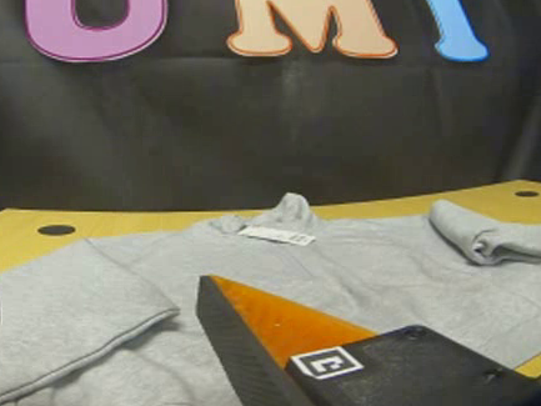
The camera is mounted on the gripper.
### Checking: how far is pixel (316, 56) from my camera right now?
742 millimeters or so.

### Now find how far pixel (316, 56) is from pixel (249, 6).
I'd say 171 millimeters.

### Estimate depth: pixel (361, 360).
Close to 93 millimeters.

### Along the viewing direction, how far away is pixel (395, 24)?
Estimated at 760 millimeters.

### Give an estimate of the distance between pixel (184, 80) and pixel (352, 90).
Roughly 334 millimeters.

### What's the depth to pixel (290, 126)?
Close to 759 millimeters.

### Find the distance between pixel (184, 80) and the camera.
Around 684 millimeters.

